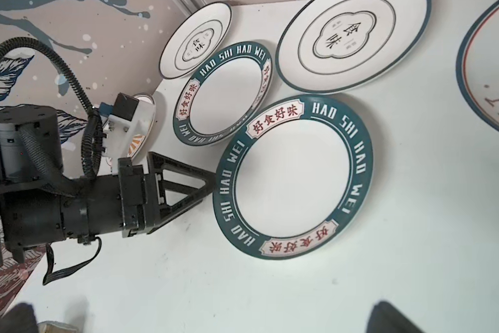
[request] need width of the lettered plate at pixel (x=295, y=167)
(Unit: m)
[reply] Around 0.178 metres, I'd say.
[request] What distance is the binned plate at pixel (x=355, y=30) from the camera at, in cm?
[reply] Roughly 41.2 centimetres.
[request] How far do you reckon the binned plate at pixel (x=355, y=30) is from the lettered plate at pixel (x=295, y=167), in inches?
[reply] Approximately 7.1 inches.
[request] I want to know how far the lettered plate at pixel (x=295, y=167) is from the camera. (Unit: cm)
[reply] It's roughly 36.9 centimetres from the lens.
